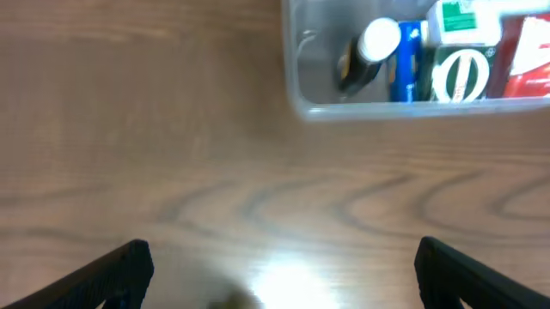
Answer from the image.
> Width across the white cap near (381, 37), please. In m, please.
around 0.030 metres
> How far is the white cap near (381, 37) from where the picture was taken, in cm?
around 22.7 centimetres
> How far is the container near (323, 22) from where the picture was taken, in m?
around 0.348 metres
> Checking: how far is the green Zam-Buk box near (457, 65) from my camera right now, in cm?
around 27.2 centimetres
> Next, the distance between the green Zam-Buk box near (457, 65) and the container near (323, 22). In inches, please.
around 6.4 inches
